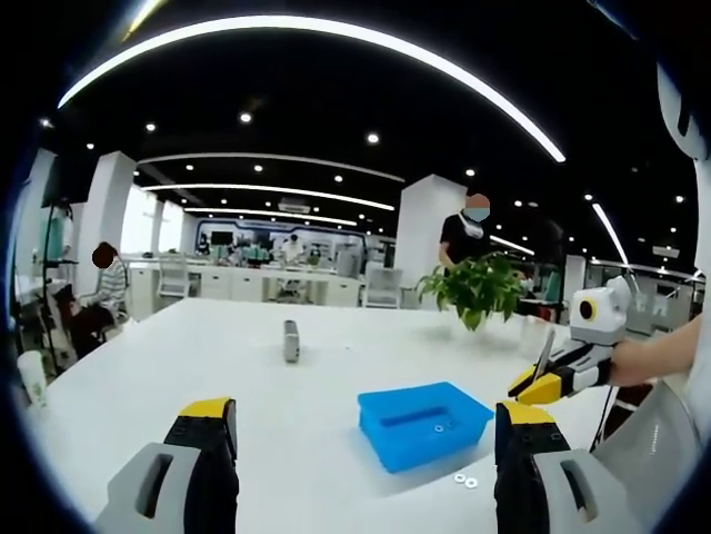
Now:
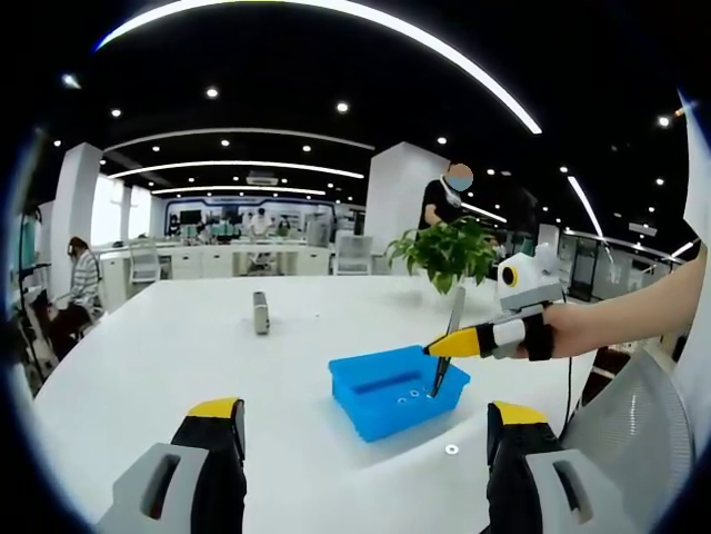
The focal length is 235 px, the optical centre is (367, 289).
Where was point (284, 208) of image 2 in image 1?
[316, 237]
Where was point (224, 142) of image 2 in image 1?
[257, 168]
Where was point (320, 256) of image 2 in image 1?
[350, 287]
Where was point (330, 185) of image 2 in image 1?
[361, 216]
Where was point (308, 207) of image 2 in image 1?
[339, 237]
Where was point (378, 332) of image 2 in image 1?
[406, 366]
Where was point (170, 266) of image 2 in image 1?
[199, 284]
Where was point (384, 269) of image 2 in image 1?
[414, 303]
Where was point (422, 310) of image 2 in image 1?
[451, 346]
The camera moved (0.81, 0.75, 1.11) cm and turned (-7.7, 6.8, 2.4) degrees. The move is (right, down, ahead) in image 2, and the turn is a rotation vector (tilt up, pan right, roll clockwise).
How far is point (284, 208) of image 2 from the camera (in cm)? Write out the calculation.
Same point in image 1: (316, 237)
Lens distortion: too large to triangulate
Depth: about 494.5 cm
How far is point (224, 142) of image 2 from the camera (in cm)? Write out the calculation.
Same point in image 1: (257, 168)
Lens distortion: too large to triangulate
Depth: about 289.3 cm
